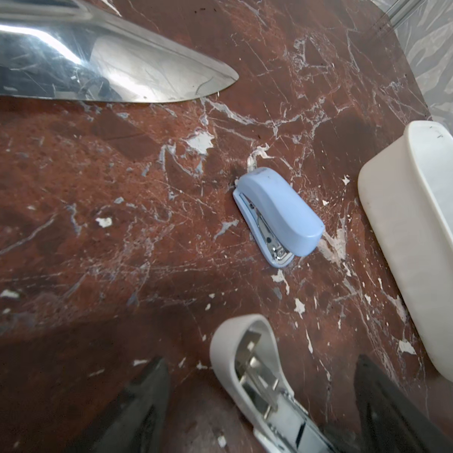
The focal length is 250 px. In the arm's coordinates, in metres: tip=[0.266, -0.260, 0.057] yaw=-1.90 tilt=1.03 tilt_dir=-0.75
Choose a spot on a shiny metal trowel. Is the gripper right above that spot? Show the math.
Shiny metal trowel: pixel (46, 49)
Going straight down, the gripper lands at: (205, 367)
Gap right in the image ≈ -0.097 m
Gap up in the image ≈ 0.122 m
Image right, in the arm's axes = (cos(yaw), sin(yaw)) = (cos(-1.90), sin(-1.90)) = (-0.323, -0.946)
Image up, in the arm's axes = (-sin(yaw), cos(yaw)) = (0.946, -0.323)
Move = gap right × image right + gap up × image up = -0.097 × (-0.323, -0.946) + 0.122 × (0.946, -0.323) = (0.147, 0.052) m
New position = tip + move = (0.266, -0.260) + (0.147, 0.052) = (0.413, -0.208) m
Length of the move = √(0.147² + 0.052²) = 0.156 m
Lined up (within 0.02 m)? 0.156 ≥ 0.02, so no
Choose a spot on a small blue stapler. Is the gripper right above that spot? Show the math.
Small blue stapler: pixel (285, 225)
Going straight down, the gripper lands at: (205, 367)
Gap right in the image ≈ 0.029 m
Gap up in the image ≈ 0.069 m
Image right, in the arm's axes = (cos(yaw), sin(yaw)) = (cos(-1.90), sin(-1.90)) = (-0.323, -0.946)
Image up, in the arm's axes = (-sin(yaw), cos(yaw)) = (0.946, -0.323)
Move = gap right × image right + gap up × image up = 0.029 × (-0.323, -0.946) + 0.069 × (0.946, -0.323) = (0.056, -0.050) m
New position = tip + move = (0.266, -0.260) + (0.056, -0.050) = (0.322, -0.310) m
Length of the move = √(0.056² + (-0.050)²) = 0.075 m
Lined up (within 0.02 m)? 0.075 ≥ 0.02, so no
